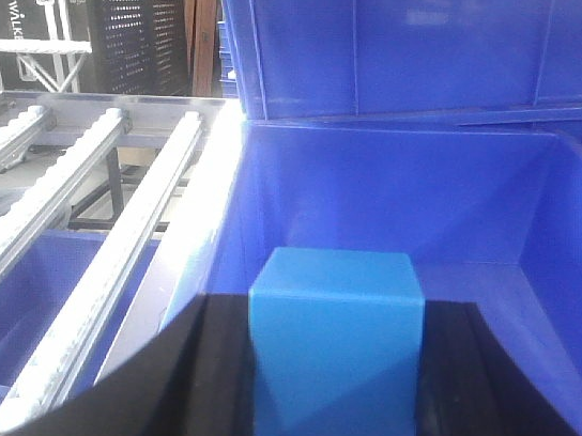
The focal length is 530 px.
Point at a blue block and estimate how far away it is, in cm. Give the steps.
Position in the image: (336, 315)
Endpoints: (254, 345), (418, 354)
Apparent span = sqrt((418 - 254)**2 + (354 - 345)**2) = 164 px
True span ~ 3.2 cm
Distance from the camera = focal length * true span / apparent span = 530 * 3.2 / 164 = 10.3 cm
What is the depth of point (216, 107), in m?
1.06
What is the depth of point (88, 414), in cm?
7.3
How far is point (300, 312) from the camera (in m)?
0.10
